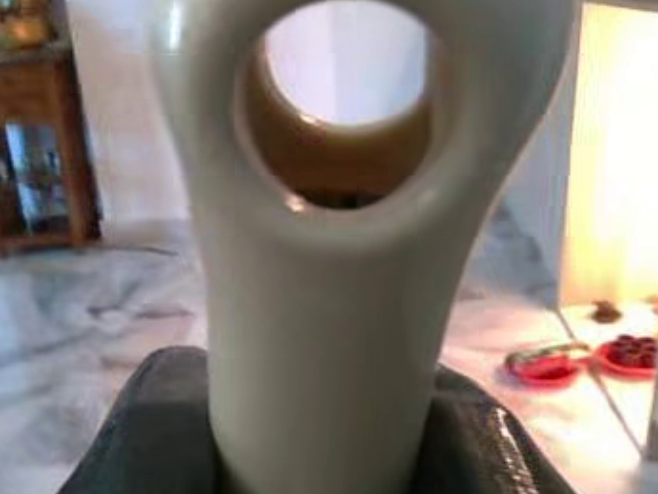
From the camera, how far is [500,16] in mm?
88

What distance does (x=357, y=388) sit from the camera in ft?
0.212

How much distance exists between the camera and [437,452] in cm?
7.6

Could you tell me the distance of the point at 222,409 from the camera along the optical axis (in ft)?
0.224

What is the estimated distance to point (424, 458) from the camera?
0.078 metres

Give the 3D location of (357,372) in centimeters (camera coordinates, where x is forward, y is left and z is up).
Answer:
(6.4, -0.2, -1.0)

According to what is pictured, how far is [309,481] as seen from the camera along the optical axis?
6.8 cm

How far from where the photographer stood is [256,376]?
65 mm

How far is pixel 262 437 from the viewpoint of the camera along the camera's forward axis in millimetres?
66

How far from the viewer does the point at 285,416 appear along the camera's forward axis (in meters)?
0.065

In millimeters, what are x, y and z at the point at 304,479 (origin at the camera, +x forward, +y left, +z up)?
(68, 2, -21)

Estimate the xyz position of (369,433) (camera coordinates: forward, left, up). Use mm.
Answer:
(67, -3, -16)
